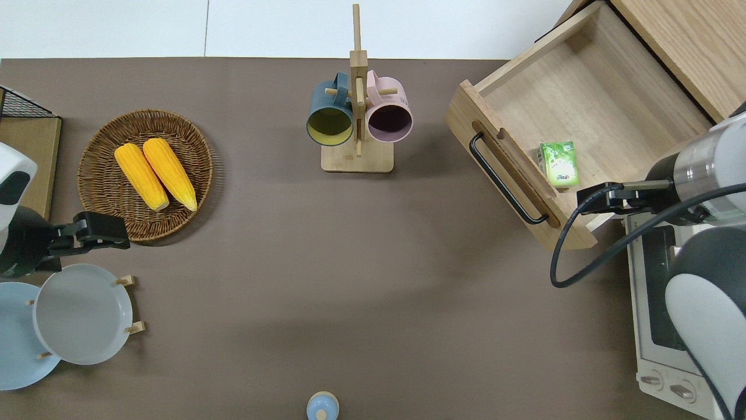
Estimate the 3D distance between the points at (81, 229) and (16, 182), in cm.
8.9
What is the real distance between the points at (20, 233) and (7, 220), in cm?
3.0
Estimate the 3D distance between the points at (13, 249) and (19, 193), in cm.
5.5
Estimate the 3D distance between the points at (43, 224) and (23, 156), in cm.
8.6
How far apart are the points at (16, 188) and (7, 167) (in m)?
0.019
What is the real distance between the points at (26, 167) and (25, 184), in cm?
1.5
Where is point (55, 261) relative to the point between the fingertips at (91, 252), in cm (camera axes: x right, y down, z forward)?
-4.1, 1.1, -0.7
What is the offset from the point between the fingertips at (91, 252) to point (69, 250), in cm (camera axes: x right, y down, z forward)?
3.1, -1.0, -8.0
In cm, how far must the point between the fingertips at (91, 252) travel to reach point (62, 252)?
8.9
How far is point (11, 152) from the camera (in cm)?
34.7
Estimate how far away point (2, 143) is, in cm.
35.3
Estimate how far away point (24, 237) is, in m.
0.377
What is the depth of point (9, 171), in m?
0.341
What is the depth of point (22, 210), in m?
0.389
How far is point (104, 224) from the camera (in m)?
0.447
